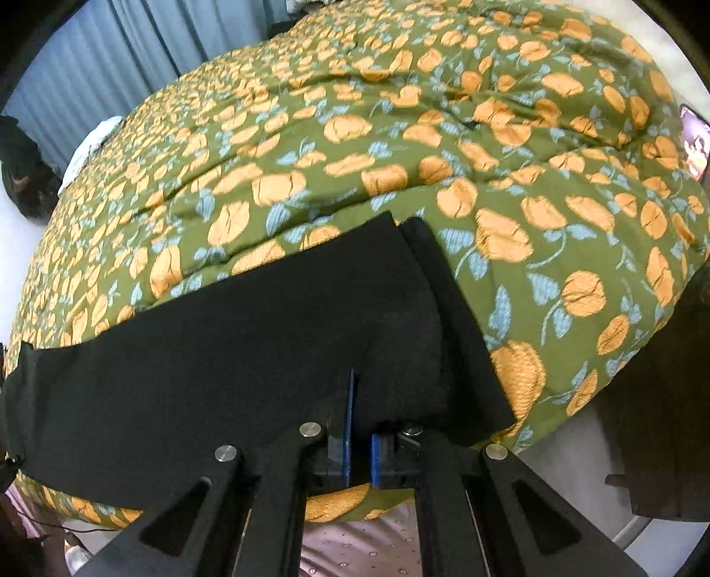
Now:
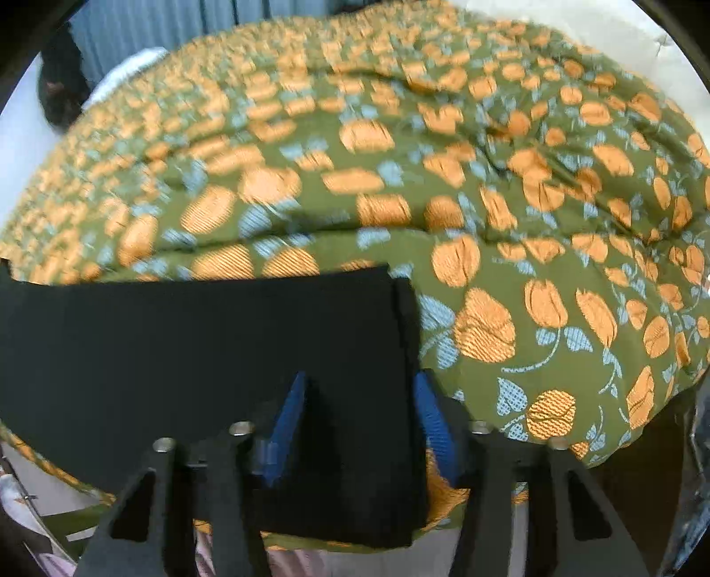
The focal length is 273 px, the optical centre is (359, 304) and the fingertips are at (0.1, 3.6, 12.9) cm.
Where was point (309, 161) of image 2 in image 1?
[304, 161]
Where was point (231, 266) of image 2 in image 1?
[266, 258]
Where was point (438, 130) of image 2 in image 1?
[405, 106]
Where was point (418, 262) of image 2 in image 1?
[427, 208]
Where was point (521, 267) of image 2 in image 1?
[513, 190]
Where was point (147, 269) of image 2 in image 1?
[182, 289]
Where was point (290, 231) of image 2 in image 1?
[311, 216]
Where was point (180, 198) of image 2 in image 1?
[196, 224]
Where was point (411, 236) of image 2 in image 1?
[413, 191]
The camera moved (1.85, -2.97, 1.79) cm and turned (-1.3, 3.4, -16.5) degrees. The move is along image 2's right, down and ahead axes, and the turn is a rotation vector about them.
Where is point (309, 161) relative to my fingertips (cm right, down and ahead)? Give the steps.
Match in image 1: (304, 161)
Lens distortion: too large to triangulate
Depth ~ 19.3 cm
Right of the camera ~ -3.9 cm
Down from the camera ~ -11.3 cm
Offset = (right, down, depth) - fingertips = (-3.9, -11.3, 19.3) - (0.1, 3.6, 12.9) = (-4.0, -14.9, 6.4) cm
Would closing now pinch that exact spot? no
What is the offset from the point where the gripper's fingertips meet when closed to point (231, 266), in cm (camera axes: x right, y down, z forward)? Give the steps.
Match in image 1: (266, 258)
Lens distortion: small
Without the rotation = (266, 258) rotated by (1.3, -3.4, 16.5) degrees = (266, 223)
Parallax in y = 223 - 266 = -43 px
Pixels from centre = 223 - 304 = -81 px
Depth = (focal length * move down - pixels from centre * move ahead) / parallax = (273 * (-2.97) - (-81) * 1.79) / (-43) = (-810.81 - (-144.99)) / (-43) = -665.82 / (-43) = 15.5 cm
Right of the camera ~ -7.9 cm
Down from the camera ~ -2.3 cm
Offset = (right, down, depth) - fingertips = (-7.9, -2.3, 15.5) - (0.1, 3.6, 12.9) = (-8.0, -5.9, 2.6) cm
Would closing now pinch that exact spot? no
